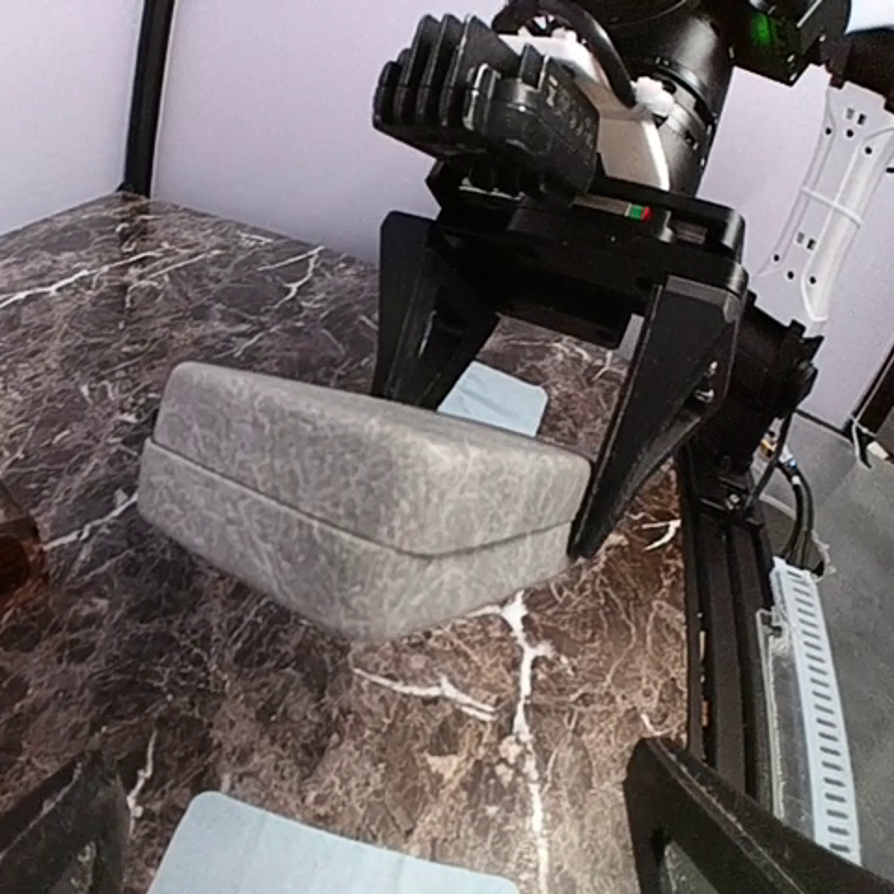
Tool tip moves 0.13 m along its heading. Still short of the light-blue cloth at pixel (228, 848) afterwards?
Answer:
Nope
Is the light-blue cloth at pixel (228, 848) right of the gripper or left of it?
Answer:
Left
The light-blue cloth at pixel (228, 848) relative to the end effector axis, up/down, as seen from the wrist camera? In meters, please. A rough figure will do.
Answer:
Down by 0.14 m
